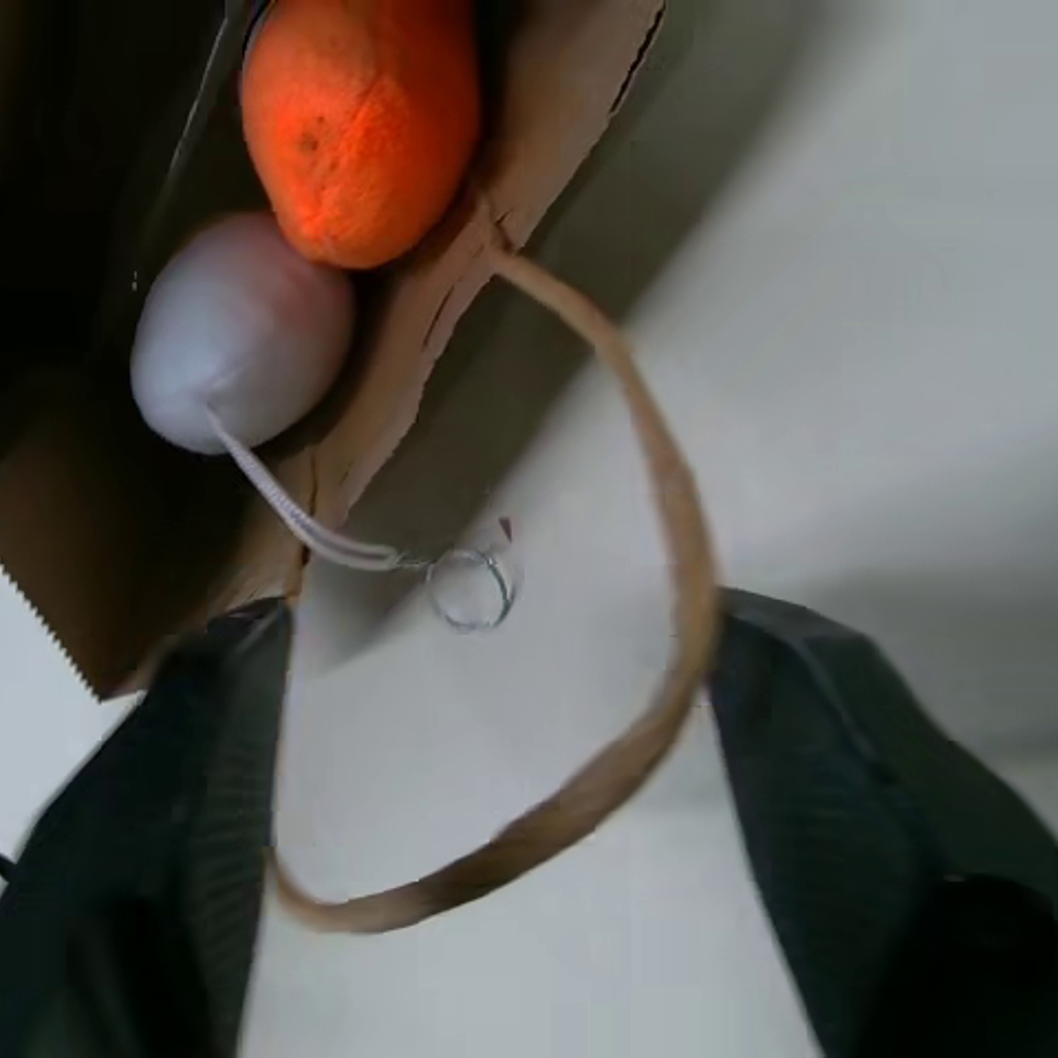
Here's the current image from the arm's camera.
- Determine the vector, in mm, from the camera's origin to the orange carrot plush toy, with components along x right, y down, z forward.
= (-8, -71, 146)
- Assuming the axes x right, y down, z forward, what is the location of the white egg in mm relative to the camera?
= (-32, -41, 171)
